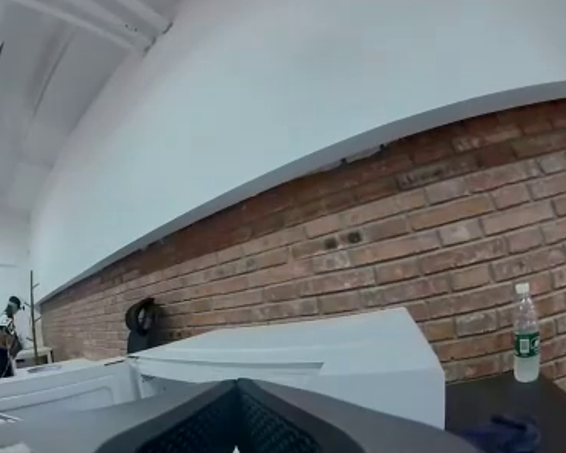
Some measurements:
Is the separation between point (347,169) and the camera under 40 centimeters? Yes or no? no
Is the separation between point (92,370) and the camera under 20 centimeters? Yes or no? no
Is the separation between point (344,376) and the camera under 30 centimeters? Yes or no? yes
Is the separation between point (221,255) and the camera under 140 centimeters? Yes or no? yes
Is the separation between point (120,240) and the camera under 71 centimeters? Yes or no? no
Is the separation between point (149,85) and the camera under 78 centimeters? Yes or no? no
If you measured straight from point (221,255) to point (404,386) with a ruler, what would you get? ~80.5 centimeters
